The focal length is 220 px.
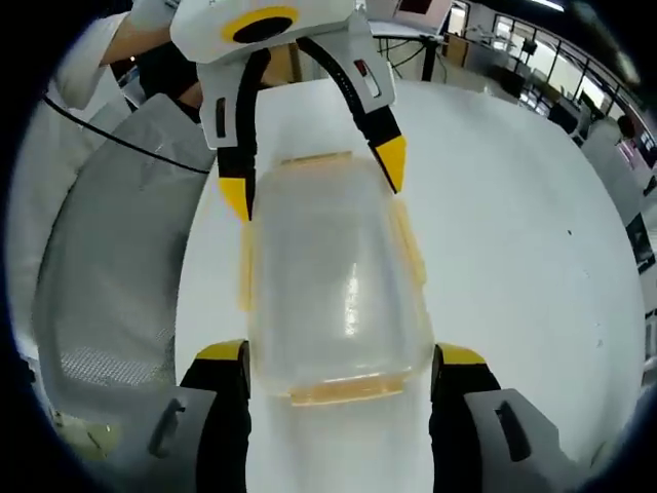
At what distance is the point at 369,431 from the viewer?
13.7 centimetres

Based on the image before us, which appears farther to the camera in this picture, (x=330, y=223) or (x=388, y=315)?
(x=330, y=223)

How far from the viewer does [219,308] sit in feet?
0.634

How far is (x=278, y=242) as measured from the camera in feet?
0.606

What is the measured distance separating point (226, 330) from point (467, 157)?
1.286ft

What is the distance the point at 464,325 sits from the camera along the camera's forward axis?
172 mm

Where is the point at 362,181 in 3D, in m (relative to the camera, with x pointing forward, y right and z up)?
(0.206, 0.026, 0.069)

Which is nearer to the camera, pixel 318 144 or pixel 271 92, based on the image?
pixel 318 144

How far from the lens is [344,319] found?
0.158m

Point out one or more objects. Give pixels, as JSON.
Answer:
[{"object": "thin black cable", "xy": [122, 143]}]

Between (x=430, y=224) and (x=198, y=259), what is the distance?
26.8cm

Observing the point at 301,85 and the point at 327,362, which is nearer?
the point at 327,362

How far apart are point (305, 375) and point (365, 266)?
0.097 m

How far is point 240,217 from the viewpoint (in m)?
0.160

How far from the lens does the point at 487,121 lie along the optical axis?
0.332 metres

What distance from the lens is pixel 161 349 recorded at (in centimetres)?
18.3

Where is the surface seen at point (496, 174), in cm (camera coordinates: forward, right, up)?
(25.6, 24.9, 12.0)

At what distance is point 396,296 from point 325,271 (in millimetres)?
60
